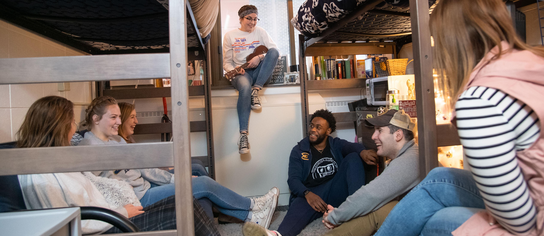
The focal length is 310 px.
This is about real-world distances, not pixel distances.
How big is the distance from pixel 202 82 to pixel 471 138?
90.8 inches

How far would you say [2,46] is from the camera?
130 centimetres

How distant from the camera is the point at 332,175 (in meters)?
2.21

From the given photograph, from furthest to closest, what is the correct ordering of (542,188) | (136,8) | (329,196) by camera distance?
(329,196) > (136,8) > (542,188)

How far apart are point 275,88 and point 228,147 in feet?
2.11

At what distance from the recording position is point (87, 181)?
1245 millimetres

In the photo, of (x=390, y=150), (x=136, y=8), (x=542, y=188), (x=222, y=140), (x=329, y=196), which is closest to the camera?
(x=542, y=188)

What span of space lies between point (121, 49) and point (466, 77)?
2.35 metres

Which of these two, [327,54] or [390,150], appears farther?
[327,54]

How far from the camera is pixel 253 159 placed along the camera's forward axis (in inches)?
101

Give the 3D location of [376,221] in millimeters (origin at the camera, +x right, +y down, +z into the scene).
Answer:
(518, 516, 1537)

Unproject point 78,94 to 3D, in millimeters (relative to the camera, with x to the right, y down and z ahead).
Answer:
(-1278, -154, 2043)

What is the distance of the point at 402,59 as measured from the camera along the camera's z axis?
225cm

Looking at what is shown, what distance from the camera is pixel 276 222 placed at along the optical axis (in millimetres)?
2176

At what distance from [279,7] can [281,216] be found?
6.01 ft

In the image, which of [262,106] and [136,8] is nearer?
[136,8]

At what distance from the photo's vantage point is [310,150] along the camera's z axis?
228cm

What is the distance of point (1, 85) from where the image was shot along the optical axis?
1319 mm

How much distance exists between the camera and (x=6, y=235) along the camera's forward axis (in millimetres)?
521

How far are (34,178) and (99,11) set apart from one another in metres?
0.68

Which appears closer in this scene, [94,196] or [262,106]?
[94,196]

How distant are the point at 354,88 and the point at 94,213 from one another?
240cm

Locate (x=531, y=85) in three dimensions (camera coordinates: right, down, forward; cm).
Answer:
(50, -6, 59)
